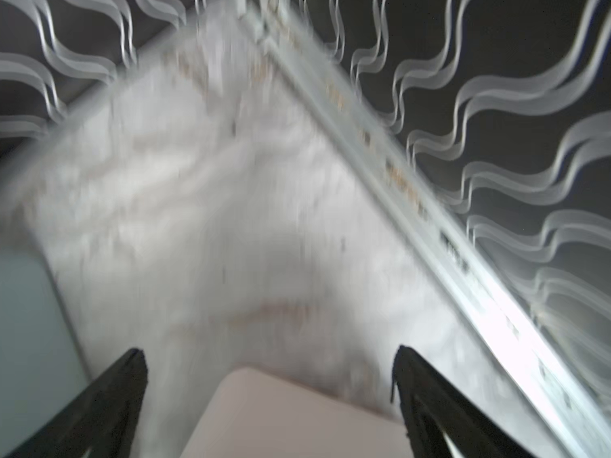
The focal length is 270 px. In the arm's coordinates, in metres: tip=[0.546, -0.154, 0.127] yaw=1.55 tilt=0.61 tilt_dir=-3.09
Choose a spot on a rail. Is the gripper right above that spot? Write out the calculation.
Rail: at (494, 318)
Going straight down, the gripper lands at: (282, 304)
Offset right in the image ≈ 0.155 m
Offset up in the image ≈ -0.007 m
Image right, in the arm's axes = (cos(yaw), sin(yaw)) = (cos(1.55), sin(1.55)) = (0.021, 1.000)
Image up, in the arm's axes = (-sin(yaw), cos(yaw)) = (-1.000, 0.021)
Move = offset right × image right + offset up × image up = 0.155 × (0.021, 1.000) + (-0.007) × (-1.000, 0.021) = (0.010, 0.155) m
New position = tip + move = (0.546, -0.154) + (0.010, 0.155) = (0.556, 0.001) m
Distance to move = √(0.010² + 0.155²) = 0.155 m
Lined up (within 0.02 m)? 0.155 ≥ 0.02, so no
